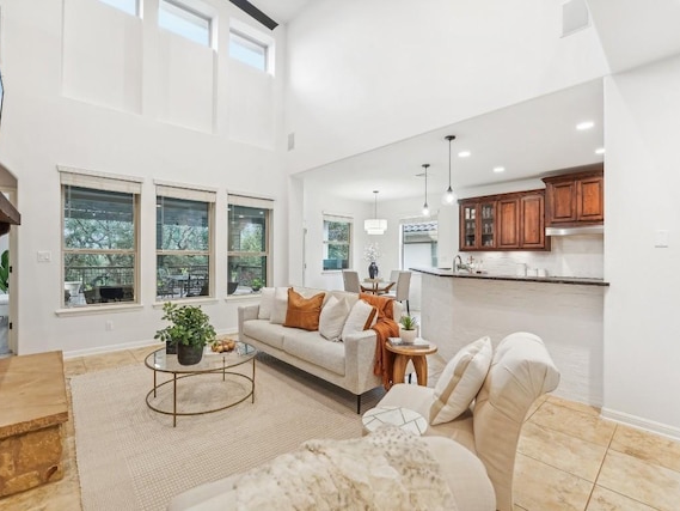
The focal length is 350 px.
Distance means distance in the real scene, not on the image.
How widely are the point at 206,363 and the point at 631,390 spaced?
3.34 meters

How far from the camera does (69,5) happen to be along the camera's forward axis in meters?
4.32

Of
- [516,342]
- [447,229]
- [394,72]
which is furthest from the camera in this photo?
[447,229]

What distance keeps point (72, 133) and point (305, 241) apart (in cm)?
480

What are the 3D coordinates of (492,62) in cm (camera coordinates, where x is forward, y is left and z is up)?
(349, -150, 190)

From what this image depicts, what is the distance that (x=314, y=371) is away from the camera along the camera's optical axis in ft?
10.7

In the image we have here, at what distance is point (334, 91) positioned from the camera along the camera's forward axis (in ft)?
17.6

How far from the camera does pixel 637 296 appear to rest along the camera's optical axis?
271cm

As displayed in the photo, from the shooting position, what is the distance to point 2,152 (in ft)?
12.7

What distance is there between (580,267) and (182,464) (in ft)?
20.6

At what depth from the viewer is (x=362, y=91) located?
489 cm

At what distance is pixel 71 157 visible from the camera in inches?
169

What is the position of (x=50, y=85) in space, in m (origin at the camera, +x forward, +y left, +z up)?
(4.14, 3.46, 2.03)

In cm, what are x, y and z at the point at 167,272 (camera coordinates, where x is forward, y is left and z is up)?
(519, 257, -25)

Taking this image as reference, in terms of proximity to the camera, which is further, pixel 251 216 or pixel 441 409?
pixel 251 216

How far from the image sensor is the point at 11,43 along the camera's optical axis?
390 centimetres

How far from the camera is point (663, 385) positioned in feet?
8.52

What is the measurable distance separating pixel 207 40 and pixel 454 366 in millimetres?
6175

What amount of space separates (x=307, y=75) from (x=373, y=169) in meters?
1.92

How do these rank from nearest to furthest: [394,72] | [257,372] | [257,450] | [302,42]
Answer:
[257,450], [257,372], [394,72], [302,42]

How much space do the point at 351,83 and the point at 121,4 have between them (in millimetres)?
3332

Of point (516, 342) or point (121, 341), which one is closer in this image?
point (516, 342)

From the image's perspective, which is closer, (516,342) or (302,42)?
(516,342)
